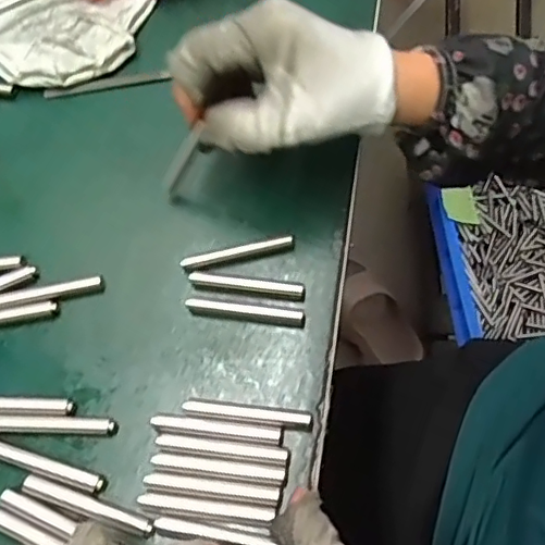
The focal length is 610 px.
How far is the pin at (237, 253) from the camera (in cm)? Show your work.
Opposite edges: (181, 266), (294, 242)
Real size: about 6.0 cm
Size in pixels = sqrt((294 - 181)^2 + (266 - 242)^2) = 116 px
Distance from the camera = focal length * real size / size in pixels = 610 * 6.0 / 116 = 31.6 cm
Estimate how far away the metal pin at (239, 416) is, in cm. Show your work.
Opposite edges: (182, 406), (313, 422)
Real size: about 6.0 cm
Size in pixels = sqrt((313 - 182)^2 + (422 - 406)^2) = 132 px
Distance from the camera = focal length * real size / size in pixels = 610 * 6.0 / 132 = 27.7 cm
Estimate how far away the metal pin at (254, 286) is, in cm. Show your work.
Opposite edges: (188, 278), (304, 293)
Real size: about 5.9 cm
Size in pixels = sqrt((304 - 188)^2 + (293 - 278)^2) = 117 px
Distance from the camera = focal length * real size / size in pixels = 610 * 5.9 / 117 = 30.8 cm
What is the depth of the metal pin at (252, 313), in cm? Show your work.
Opposite edges: (184, 303), (304, 320)
Real size: about 6.0 cm
Size in pixels = sqrt((304 - 184)^2 + (320 - 303)^2) = 121 px
Distance from the camera = focal length * real size / size in pixels = 610 * 6.0 / 121 = 30.2 cm
